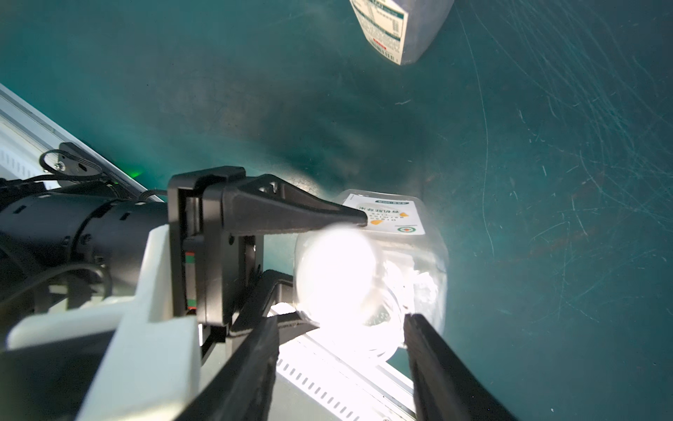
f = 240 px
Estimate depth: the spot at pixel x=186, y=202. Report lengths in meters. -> About 0.115 m.
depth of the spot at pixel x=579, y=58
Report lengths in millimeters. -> Roughly 187 mm.
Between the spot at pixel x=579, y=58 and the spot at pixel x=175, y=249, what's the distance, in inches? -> Roughly 12.1 in.
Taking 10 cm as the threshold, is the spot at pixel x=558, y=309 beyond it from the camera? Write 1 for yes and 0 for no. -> 1
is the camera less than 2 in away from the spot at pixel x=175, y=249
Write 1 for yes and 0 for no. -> 0
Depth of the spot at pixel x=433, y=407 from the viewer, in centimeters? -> I'd estimate 7.7 cm.
